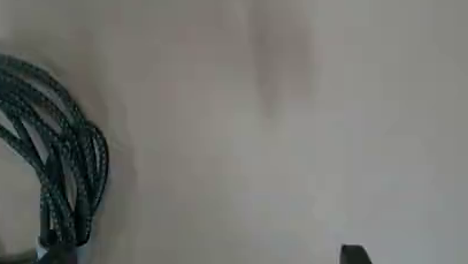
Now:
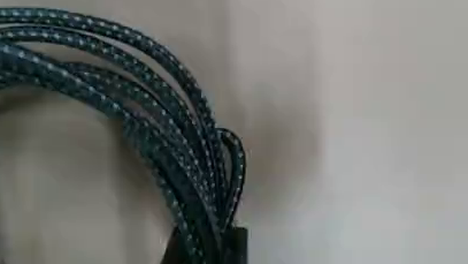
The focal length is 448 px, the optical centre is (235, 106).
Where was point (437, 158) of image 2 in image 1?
[288, 119]
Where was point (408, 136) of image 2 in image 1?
[267, 104]
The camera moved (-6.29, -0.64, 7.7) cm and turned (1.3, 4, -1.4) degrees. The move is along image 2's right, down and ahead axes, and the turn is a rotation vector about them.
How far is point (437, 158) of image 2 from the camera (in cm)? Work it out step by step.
In image 1: (288, 119)
Lens distortion: small
Without the rotation = (288, 119) rotated by (-1.3, -4, 1.4) degrees = (256, 130)
Shift in x = 256 - 437 = -181 px
Pixels from centre = 256 - 235 = 21 px
Depth = (focal length * move right - pixels from centre * move ahead) / shift = (448 * (-6.29) - 21 * 7.7) / (-181) = (-2817.92 - 161.7) / (-181) = -2979.62 / (-181) = 16.5 cm
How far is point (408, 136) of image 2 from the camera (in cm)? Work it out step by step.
In image 1: (267, 104)
Lens distortion: small
Without the rotation = (267, 104) rotated by (-1.3, -4, 1.4) degrees = (236, 115)
Shift in x = 236 - 408 = -172 px
Pixels from centre = 236 - 235 = 1 px
Depth = (focal length * move right - pixels from centre * move ahead) / shift = (448 * (-6.29) - 1 * 7.7) / (-172) = (-2817.92 - 7.7) / (-172) = -2825.62 / (-172) = 16.4 cm
